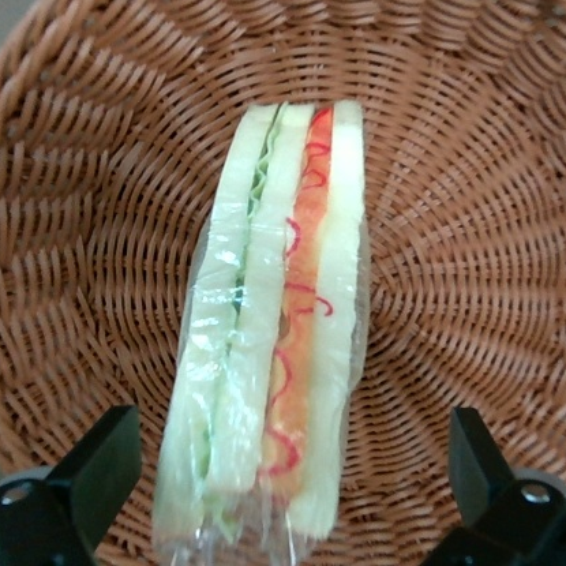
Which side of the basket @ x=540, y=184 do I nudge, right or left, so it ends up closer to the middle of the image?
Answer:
right
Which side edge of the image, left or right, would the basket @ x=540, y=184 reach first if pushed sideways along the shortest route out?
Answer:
right
